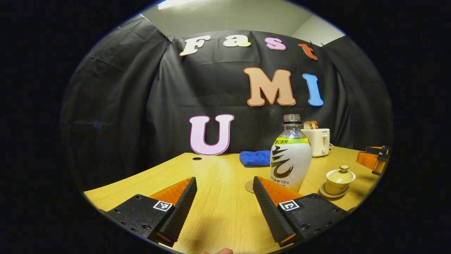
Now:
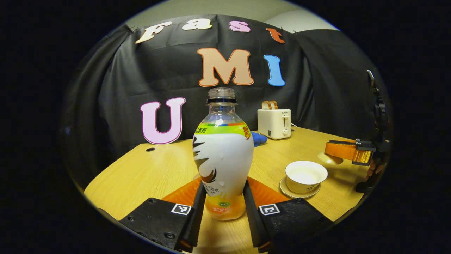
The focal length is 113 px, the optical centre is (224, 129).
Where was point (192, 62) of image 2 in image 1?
[240, 81]
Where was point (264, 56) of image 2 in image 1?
[303, 75]
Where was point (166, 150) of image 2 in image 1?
[212, 161]
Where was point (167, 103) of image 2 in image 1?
[217, 118]
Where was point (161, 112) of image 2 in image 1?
[210, 125]
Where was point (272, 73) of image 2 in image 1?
[312, 93]
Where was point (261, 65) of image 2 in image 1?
[301, 85]
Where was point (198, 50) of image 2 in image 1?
[244, 70]
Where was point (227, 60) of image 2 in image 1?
[271, 80]
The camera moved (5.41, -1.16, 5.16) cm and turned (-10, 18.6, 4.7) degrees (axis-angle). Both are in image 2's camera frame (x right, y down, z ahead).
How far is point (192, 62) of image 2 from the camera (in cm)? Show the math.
Match in image 1: (240, 81)
Lens distortion: too large to triangulate
Depth: about 56.7 cm
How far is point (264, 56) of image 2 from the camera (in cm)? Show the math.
Match in image 1: (303, 75)
Lens distortion: too large to triangulate
Depth: about 64.5 cm
